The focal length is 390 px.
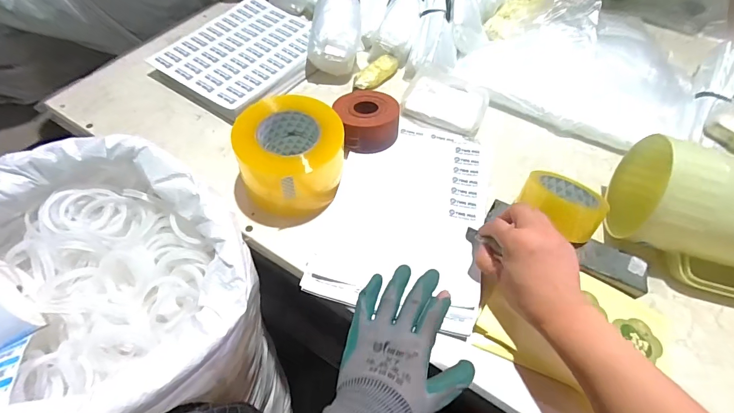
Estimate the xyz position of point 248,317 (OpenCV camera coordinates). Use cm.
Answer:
(-14.7, 13.9, 48.1)

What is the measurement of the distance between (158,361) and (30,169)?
0.933 ft

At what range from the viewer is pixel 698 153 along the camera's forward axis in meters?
0.444

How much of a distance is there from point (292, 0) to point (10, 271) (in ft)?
2.141

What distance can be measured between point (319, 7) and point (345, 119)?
26.7 centimetres

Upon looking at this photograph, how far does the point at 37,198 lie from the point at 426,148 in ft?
1.684

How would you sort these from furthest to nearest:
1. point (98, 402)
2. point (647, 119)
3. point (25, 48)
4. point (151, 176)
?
point (25, 48)
point (647, 119)
point (151, 176)
point (98, 402)

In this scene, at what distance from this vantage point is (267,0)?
30.48 inches

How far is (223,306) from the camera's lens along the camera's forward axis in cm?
39.5

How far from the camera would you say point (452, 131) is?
632mm

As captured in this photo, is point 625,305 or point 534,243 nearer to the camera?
point 534,243

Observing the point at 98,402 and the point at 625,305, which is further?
the point at 625,305

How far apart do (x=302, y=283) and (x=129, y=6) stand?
81.9 centimetres

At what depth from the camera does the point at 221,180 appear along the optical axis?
54.2 cm

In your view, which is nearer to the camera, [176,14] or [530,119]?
[530,119]

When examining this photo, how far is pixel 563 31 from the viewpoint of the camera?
27.55 inches

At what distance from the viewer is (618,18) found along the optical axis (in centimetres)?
91.1

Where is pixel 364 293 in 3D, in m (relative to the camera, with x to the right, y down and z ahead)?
(-0.002, 0.098, 0.437)

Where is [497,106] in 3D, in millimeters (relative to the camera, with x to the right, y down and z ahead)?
(227, -174, 668)

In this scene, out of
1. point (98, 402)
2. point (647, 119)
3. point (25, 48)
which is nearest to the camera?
point (98, 402)

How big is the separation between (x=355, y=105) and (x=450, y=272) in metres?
0.283

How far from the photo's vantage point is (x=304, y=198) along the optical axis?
49.8 cm

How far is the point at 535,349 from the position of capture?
41.4 cm
